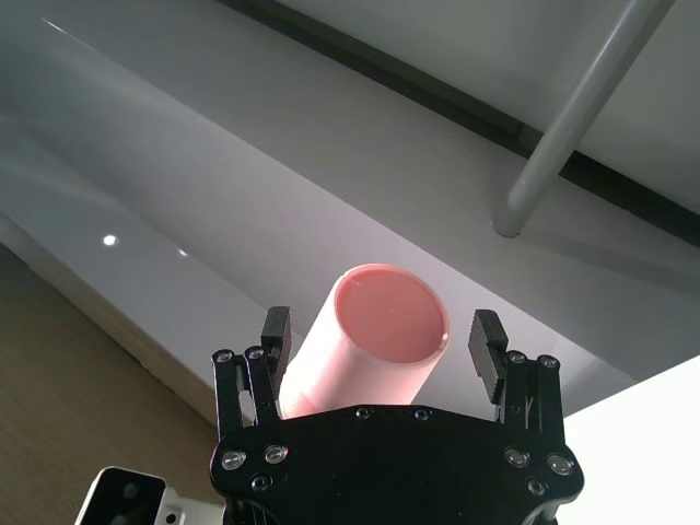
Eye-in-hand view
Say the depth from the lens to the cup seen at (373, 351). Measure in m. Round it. 0.17 m
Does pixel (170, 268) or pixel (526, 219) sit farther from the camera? pixel (170, 268)
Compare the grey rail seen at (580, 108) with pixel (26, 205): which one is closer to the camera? the grey rail seen at (580, 108)
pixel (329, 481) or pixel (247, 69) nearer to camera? pixel (329, 481)
